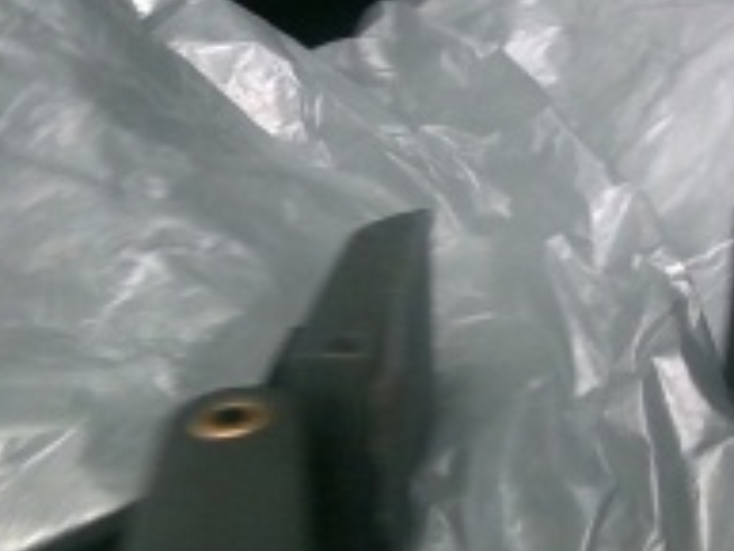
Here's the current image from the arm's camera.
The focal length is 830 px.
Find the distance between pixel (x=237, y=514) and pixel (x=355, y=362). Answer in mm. roughly 21 mm
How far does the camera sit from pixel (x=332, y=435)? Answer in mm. roughly 79 mm
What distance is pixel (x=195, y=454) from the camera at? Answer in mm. roughly 71 mm
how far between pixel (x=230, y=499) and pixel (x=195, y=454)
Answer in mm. roughly 7 mm
